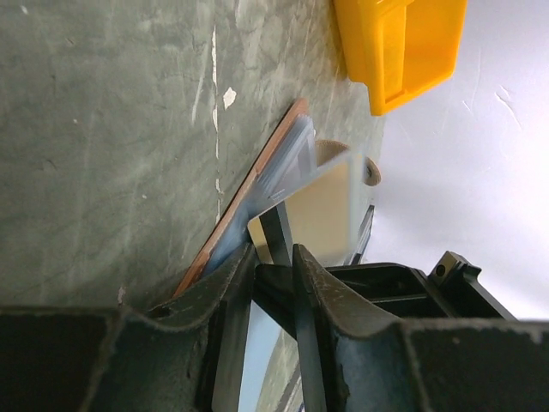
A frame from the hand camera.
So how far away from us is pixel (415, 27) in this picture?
about 269mm

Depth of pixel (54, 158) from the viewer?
about 65mm

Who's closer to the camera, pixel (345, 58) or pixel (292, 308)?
pixel (292, 308)

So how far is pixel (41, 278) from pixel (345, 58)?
about 248mm

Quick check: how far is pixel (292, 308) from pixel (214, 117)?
about 85mm

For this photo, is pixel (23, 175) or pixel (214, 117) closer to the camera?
pixel (23, 175)

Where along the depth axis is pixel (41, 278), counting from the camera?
about 67mm

